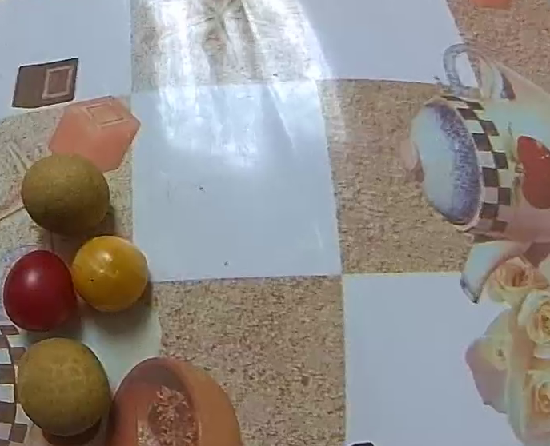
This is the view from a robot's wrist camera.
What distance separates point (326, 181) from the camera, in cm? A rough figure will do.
Estimated at 16 cm.
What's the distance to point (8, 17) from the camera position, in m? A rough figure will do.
0.17 m or so.
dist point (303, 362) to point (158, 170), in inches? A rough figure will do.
The distance is about 3 in.
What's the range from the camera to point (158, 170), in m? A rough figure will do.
About 0.15 m.
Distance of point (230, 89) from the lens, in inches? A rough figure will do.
It's roughly 6 in from the lens.
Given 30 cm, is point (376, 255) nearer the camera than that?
Yes
